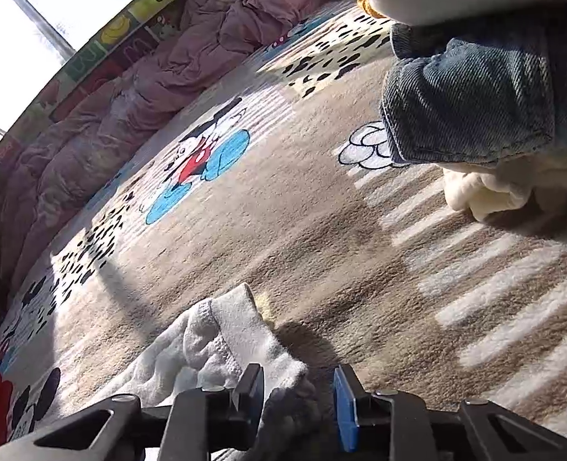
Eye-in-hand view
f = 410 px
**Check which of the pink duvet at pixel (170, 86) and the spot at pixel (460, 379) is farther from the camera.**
Probably the pink duvet at pixel (170, 86).

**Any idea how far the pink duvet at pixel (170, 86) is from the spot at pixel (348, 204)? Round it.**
43 inches or so.

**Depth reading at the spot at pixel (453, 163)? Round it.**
The depth is 6 inches.

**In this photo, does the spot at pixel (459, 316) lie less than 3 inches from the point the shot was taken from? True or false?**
False

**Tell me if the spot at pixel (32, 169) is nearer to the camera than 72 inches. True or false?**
True

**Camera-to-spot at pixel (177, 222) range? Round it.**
Maybe 18 inches.

